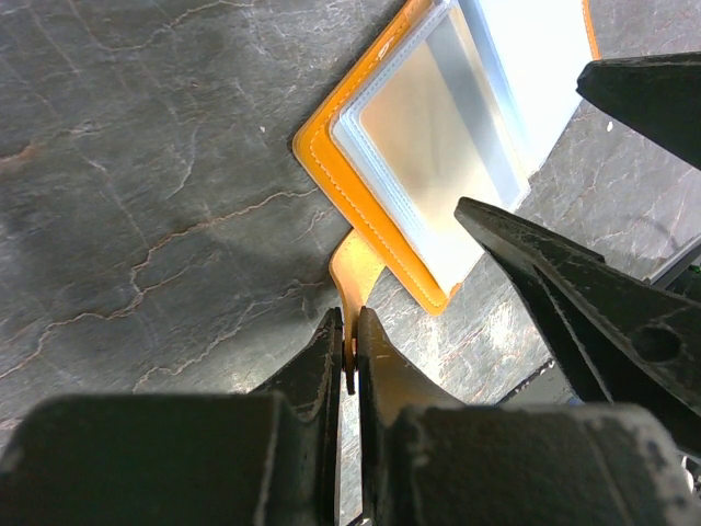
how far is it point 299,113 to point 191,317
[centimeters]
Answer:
Just about 6.7 cm.
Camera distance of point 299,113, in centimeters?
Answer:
I'd estimate 12.7 cm.
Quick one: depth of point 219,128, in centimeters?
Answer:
It's 11.3 cm away.
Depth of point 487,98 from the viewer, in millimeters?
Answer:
Its depth is about 166 mm.
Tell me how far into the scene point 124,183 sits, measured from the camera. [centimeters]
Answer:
That's 10.3 cm.
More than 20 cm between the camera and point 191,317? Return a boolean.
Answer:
False
